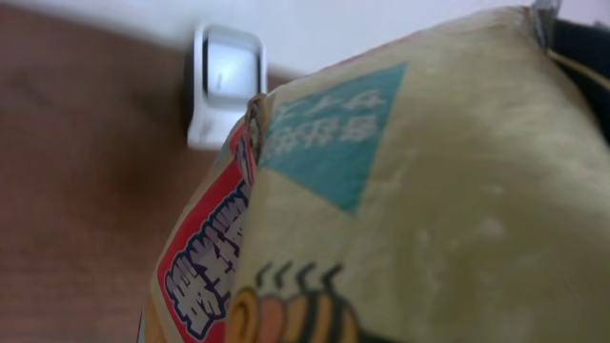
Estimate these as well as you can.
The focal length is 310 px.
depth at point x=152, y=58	39 cm.
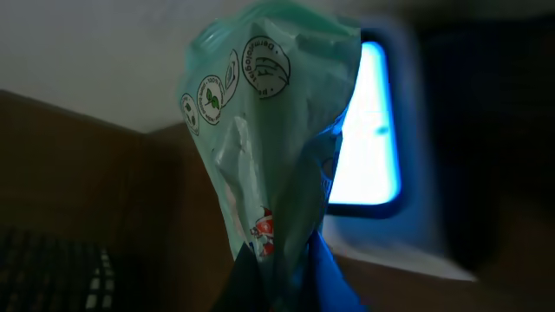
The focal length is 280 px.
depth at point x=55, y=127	68 cm.
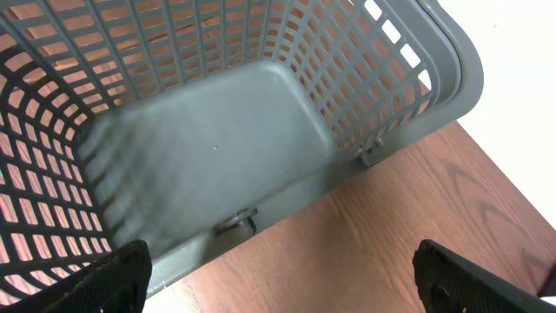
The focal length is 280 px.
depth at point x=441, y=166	55 cm.
